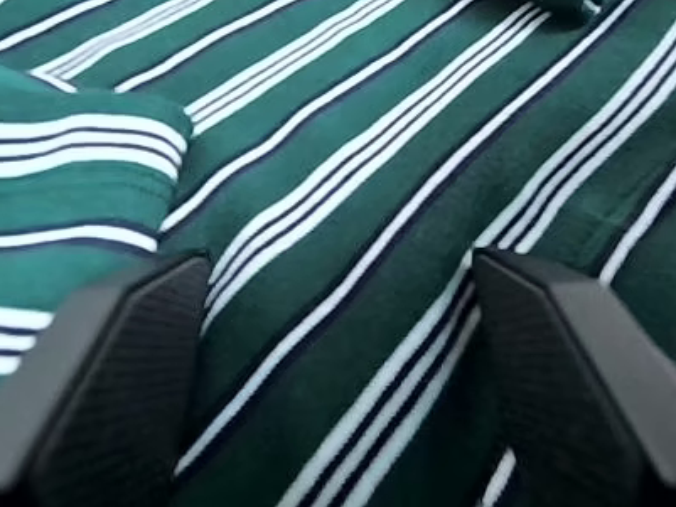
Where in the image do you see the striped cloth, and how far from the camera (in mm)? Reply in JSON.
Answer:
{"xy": [388, 113], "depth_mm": 124}

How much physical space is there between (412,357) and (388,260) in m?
0.02

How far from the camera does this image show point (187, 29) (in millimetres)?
138

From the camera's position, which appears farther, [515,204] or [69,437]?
[515,204]

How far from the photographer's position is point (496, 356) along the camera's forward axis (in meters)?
0.09

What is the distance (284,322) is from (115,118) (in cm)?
5.9

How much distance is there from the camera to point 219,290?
0.326 ft

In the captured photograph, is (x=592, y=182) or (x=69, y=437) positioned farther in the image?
(x=592, y=182)

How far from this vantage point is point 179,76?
0.419 ft

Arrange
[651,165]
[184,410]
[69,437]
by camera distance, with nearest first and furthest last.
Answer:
[69,437]
[184,410]
[651,165]

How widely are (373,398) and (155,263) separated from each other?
4.4 centimetres

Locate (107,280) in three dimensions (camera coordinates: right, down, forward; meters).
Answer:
(-0.034, 0.004, 0.073)

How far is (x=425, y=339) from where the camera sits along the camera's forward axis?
0.319ft

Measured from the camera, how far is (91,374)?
59 mm

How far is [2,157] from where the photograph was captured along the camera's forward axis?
100 millimetres

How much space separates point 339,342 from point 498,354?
27mm

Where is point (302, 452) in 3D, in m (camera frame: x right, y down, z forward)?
(-0.006, 0.033, 0.085)

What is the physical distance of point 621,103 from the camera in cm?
12.6
